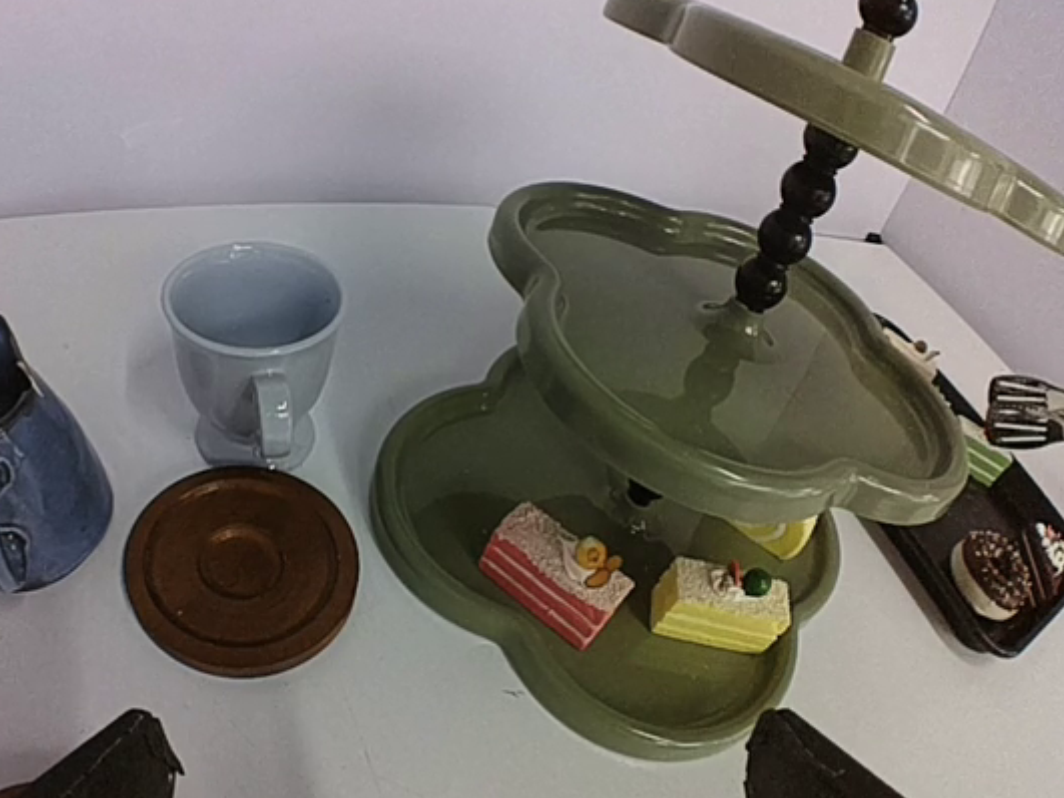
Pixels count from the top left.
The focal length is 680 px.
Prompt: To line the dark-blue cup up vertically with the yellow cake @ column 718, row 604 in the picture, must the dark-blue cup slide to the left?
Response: No

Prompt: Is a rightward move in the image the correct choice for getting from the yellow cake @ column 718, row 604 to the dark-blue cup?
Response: No

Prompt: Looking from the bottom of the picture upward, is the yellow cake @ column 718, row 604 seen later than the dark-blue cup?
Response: No

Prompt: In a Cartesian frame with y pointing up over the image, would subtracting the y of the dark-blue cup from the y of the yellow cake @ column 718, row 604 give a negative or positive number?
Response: Negative

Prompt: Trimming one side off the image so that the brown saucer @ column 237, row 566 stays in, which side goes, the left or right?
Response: Right

